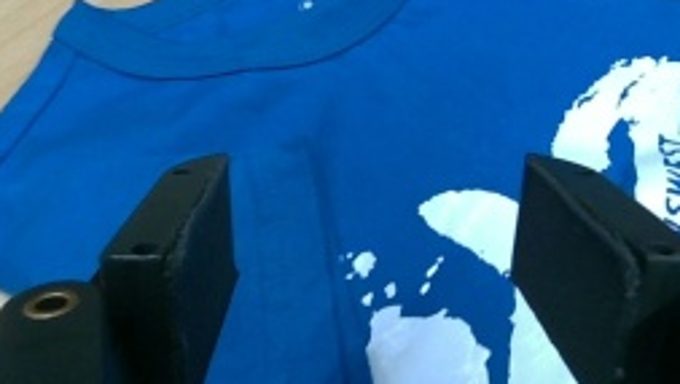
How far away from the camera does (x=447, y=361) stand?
152mm

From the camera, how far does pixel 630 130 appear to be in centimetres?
18.5

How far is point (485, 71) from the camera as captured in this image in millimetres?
195

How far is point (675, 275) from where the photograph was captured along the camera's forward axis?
73 millimetres

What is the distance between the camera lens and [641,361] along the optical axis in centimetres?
7.7

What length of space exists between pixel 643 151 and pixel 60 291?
0.170 meters

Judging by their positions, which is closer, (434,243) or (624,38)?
(434,243)

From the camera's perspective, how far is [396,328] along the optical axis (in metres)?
0.156

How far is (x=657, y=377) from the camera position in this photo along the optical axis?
7.7cm

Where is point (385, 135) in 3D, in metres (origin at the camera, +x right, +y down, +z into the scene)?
(0.014, -0.018, 0.183)

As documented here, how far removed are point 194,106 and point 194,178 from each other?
3.66 inches

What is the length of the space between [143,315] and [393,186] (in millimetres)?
110

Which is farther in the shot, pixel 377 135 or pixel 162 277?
pixel 377 135

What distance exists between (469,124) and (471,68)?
2.3 cm

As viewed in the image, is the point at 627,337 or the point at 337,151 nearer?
the point at 627,337

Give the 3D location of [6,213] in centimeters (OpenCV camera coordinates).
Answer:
(-9.5, 0.6, 16.3)

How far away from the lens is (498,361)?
152mm

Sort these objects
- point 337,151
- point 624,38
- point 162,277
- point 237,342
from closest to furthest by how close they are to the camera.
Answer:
point 162,277 < point 237,342 < point 337,151 < point 624,38

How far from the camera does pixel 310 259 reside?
0.538 ft

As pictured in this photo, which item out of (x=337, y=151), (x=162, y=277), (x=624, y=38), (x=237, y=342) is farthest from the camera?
(x=624, y=38)

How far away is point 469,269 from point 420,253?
14 millimetres

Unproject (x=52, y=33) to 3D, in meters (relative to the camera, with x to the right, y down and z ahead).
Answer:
(-0.096, -0.053, 0.193)

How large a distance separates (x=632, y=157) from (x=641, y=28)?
0.180 feet
